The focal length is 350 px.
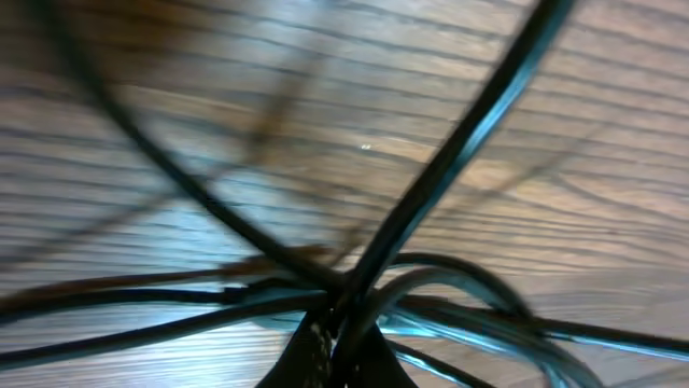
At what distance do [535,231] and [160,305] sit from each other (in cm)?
15.6

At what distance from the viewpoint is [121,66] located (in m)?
0.074

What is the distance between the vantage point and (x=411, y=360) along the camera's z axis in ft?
0.611

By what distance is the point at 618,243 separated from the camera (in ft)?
0.630

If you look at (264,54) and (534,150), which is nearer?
(264,54)

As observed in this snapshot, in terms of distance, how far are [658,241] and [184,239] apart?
0.258 m

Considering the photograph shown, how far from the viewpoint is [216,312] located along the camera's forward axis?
123mm

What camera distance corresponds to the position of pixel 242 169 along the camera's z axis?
3.80 inches

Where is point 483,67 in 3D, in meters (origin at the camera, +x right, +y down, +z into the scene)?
(0.040, -0.037, 0.102)

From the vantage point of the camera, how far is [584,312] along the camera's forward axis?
0.235 metres

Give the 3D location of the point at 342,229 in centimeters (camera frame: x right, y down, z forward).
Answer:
(-0.1, 1.2, 12.1)

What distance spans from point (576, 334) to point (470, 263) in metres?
0.141

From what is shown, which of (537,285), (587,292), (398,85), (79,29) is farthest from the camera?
(587,292)

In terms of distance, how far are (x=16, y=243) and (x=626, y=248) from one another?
0.886ft

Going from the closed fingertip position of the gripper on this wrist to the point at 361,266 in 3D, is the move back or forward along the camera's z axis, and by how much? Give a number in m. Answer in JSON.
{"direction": "forward", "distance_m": 0.036}

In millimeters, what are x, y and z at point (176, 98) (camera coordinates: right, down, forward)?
(-39, -22, 81)

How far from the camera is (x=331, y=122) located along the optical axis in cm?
9.7

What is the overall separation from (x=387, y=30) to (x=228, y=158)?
53 millimetres

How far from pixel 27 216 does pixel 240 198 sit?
0.051m

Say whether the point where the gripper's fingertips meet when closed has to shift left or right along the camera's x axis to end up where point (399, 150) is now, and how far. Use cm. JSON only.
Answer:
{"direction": "right", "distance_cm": 1.8}

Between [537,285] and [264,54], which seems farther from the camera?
[537,285]

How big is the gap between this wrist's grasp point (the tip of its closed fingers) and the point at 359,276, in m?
0.037

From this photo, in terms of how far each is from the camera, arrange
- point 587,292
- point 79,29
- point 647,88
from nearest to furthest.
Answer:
point 79,29 < point 647,88 < point 587,292

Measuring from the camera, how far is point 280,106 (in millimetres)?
90

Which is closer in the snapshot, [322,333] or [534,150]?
[322,333]

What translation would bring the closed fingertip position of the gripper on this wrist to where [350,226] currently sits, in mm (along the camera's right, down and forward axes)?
(3, -23, 26)

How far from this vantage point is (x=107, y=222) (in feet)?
0.306
